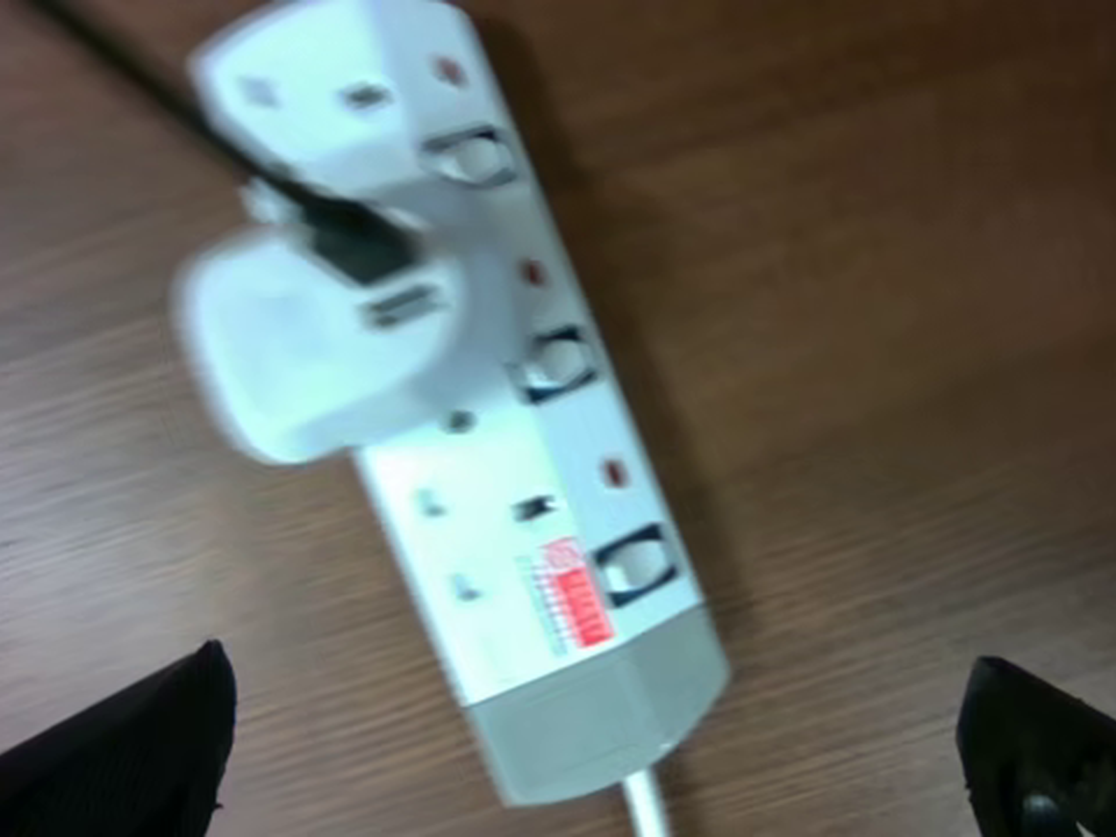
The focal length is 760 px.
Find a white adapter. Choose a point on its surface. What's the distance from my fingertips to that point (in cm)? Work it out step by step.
Where the fingertips would meet: at (595, 693), depth ~ 9.5 cm
White adapter: at (431, 368), depth ~ 15.3 cm
Ahead = object depth - fingertip depth = 15.3 - 9.5 = 5.8 cm
Right of the fingertips ~ -3.3 cm
Down from the fingertips ~ -4.5 cm
Straight-line distance = sqrt(ahead**2 + right**2 + down**2) = sqrt(5.8**2 + (-3.3)**2 + (-4.5)**2) = 8.0 cm
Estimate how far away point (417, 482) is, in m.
0.186
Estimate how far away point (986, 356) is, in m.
0.211
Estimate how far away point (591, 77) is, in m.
0.207
